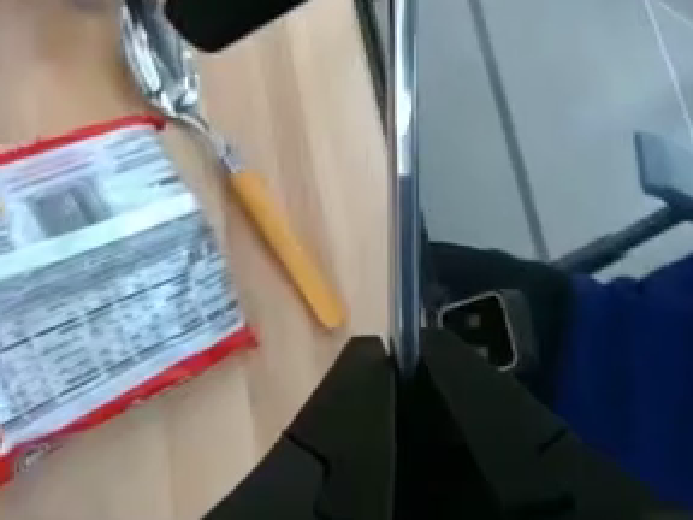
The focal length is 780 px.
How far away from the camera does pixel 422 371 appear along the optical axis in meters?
0.092

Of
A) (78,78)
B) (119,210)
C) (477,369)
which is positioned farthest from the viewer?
(78,78)

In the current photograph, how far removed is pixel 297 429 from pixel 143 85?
0.313 metres

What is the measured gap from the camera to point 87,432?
0.296 metres

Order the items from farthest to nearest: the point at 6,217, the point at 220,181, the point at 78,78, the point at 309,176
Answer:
the point at 309,176
the point at 220,181
the point at 78,78
the point at 6,217

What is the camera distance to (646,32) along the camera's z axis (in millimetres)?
3785

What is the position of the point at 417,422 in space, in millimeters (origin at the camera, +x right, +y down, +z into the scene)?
(8, 18, 87)

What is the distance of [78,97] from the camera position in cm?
34.0

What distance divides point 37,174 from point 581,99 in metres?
2.932

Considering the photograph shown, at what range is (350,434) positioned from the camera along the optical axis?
0.075m

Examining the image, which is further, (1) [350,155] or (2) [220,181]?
(1) [350,155]

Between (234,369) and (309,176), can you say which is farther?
(309,176)

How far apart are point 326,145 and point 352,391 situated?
1.238 feet

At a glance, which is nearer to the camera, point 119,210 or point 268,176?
point 119,210

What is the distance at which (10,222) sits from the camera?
0.883 ft

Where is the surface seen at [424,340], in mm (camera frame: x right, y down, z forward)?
(10, 10, 101)

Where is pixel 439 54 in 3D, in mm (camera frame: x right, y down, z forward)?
(278, -623, 2345)

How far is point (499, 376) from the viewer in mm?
91

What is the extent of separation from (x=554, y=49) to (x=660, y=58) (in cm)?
112.5

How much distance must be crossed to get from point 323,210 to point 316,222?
1.1 cm

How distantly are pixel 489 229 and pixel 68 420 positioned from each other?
2.034m

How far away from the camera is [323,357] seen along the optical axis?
39.6cm

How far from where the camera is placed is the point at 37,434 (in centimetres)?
25.4
